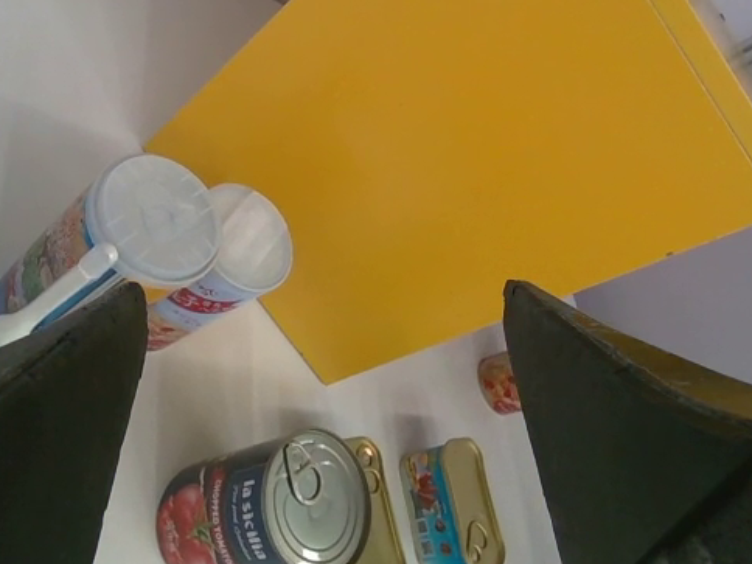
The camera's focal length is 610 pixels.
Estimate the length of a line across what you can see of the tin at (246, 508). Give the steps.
Physical size: about 12.6 cm
Opposite edges: (158, 514), (368, 501)
Size in the image = sqrt((368 - 158)^2 + (514 - 501)^2) = 210 px
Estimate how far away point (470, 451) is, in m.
0.512
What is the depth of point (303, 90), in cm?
38.1
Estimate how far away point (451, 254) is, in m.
0.386
